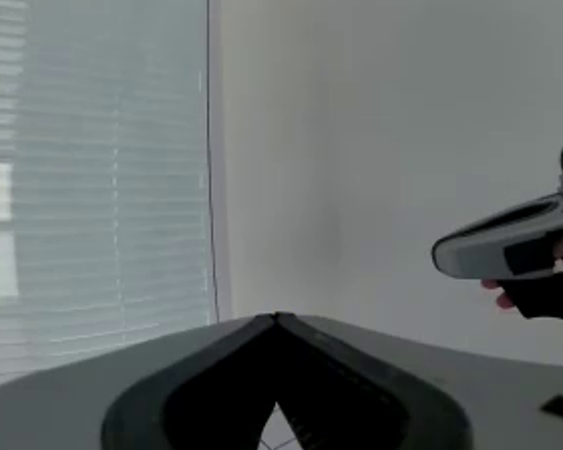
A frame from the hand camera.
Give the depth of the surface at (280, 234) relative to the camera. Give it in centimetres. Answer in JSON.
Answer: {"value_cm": 59.1}
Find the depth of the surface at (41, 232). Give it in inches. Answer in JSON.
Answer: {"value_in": 13.7}
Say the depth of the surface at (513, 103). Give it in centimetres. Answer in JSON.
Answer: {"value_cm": 39.4}
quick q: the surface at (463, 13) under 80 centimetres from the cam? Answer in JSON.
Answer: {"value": true}
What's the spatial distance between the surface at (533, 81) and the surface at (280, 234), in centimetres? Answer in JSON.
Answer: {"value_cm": 51.3}
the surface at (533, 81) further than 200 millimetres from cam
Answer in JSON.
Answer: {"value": true}
